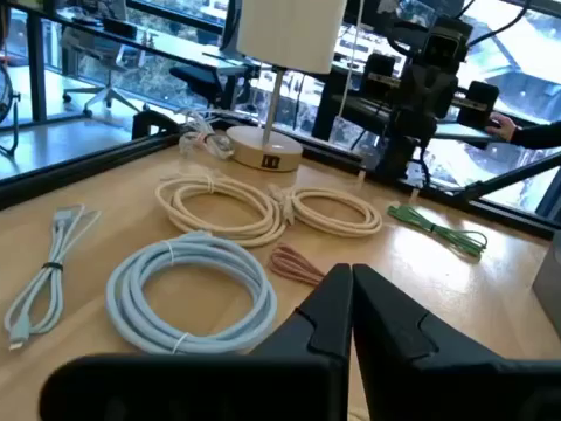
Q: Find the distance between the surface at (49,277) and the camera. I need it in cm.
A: Roughly 31.3 cm.
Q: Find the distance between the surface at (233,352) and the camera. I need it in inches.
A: Roughly 10.8 in.
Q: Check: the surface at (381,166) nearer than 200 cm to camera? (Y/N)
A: Y.
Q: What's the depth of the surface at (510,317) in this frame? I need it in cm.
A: Roughly 41.1 cm.
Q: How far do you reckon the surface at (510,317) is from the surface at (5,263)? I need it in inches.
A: Roughly 19.6 in.
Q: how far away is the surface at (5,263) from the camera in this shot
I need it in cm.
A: Roughly 31.8 cm.
